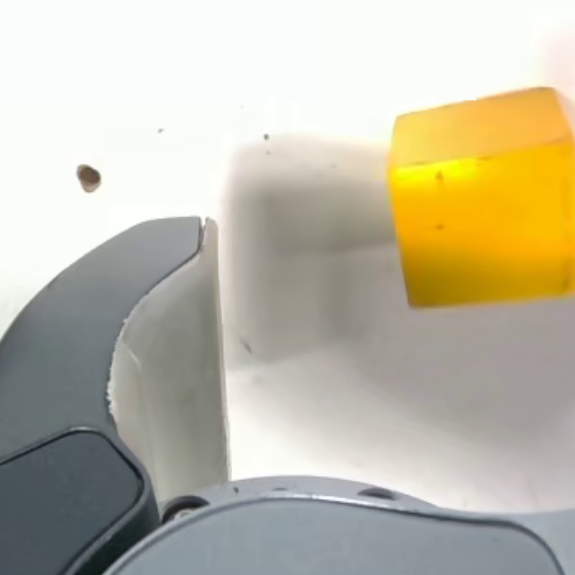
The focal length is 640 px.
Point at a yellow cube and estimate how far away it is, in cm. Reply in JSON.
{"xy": [487, 197], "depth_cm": 15.0}
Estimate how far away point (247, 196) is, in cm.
21.2
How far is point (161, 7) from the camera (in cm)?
18.6
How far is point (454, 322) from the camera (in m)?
0.215
